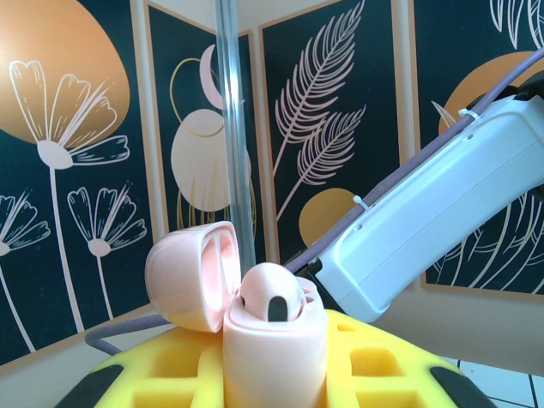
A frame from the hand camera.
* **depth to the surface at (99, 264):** 0.597 m.
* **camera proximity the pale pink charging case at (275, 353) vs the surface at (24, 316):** The pale pink charging case at (275, 353).
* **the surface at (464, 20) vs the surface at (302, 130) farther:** The surface at (302, 130).
